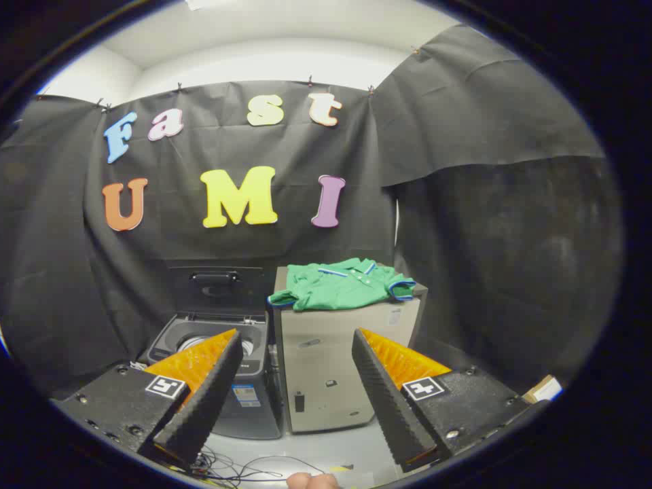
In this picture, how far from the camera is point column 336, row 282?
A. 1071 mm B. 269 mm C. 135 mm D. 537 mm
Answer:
D
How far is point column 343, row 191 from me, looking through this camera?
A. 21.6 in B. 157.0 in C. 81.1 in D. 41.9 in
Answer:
D
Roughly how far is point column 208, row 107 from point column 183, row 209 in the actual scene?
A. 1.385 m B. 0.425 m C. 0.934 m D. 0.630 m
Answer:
D
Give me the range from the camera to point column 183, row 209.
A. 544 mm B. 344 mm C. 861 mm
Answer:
C
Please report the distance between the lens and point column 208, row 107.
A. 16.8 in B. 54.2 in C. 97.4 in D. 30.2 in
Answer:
D
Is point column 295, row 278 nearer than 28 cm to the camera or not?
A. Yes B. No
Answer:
B
